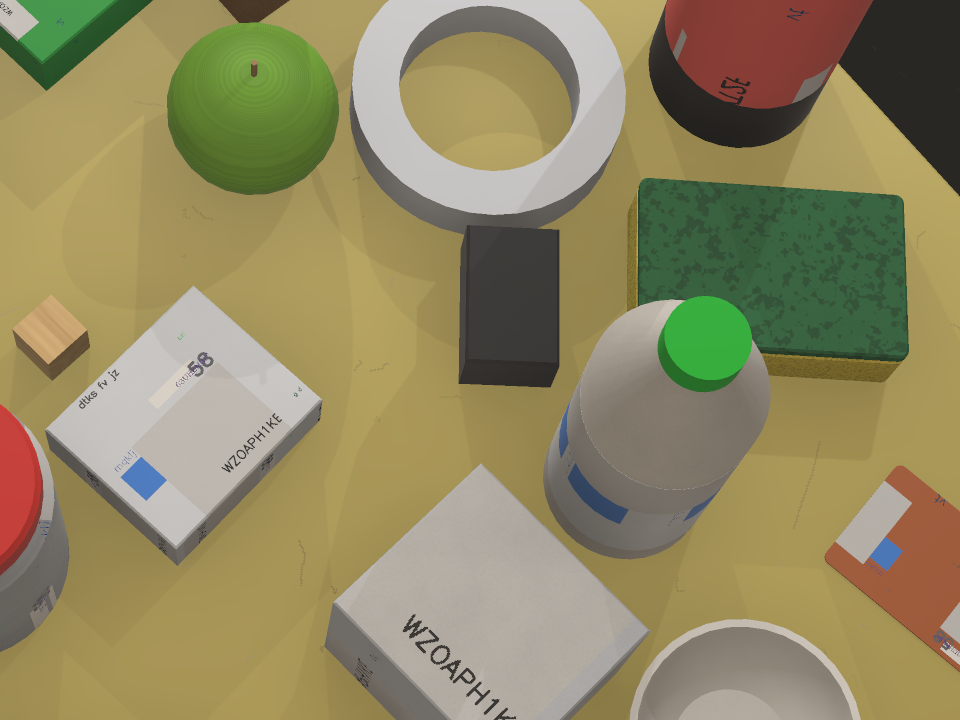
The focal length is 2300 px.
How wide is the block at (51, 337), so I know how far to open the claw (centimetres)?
About 2.7 cm, judging by the image.
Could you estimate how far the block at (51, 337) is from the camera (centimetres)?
Around 90.7 cm.
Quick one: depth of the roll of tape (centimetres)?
Somewhere near 94.3 cm.
